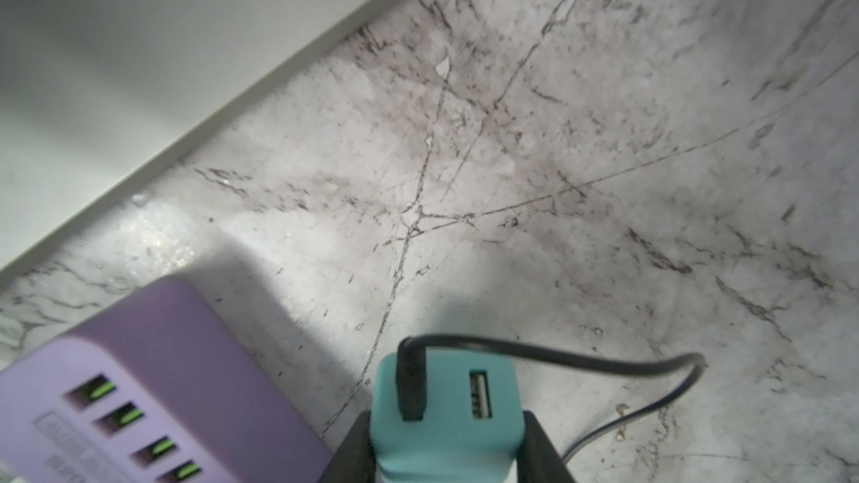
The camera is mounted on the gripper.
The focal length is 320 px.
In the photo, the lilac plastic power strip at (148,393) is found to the left of the gripper.
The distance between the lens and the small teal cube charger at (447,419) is eight centimetres.
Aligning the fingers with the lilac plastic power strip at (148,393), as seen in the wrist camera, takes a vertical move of two centimetres up.
